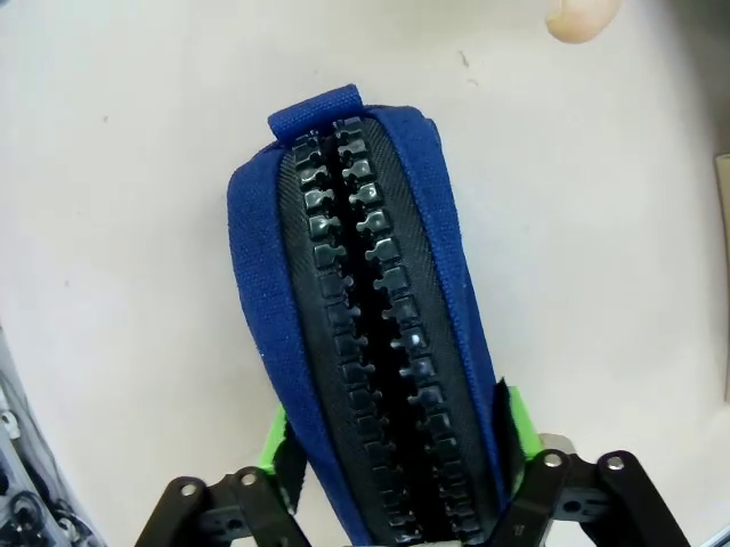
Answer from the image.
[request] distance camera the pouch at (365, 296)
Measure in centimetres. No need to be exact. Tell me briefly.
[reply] Around 11 centimetres.
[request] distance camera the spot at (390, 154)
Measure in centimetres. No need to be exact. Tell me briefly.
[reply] Around 11 centimetres.
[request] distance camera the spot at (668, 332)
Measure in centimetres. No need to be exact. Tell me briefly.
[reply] Around 21 centimetres.
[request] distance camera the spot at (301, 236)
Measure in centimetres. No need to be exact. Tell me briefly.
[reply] Around 11 centimetres.
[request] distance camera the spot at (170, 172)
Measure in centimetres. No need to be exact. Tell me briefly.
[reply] Around 19 centimetres.
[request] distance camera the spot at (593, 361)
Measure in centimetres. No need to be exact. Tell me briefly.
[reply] Around 21 centimetres.
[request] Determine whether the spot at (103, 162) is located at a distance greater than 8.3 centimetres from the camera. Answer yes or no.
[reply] yes
